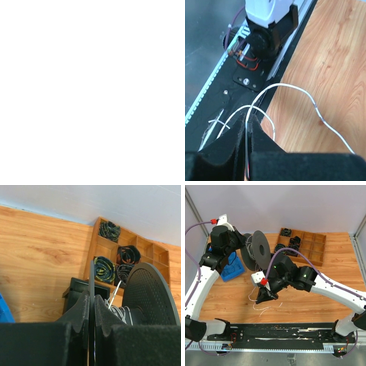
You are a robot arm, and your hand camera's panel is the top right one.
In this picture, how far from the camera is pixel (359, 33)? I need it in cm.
50.9 centimetres.
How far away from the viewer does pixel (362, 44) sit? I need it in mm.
It's about 500 millimetres away.
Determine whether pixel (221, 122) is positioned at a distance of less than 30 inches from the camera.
Yes.
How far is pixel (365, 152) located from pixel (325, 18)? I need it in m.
Roughly 0.325 metres.
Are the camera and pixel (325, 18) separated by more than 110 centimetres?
No.
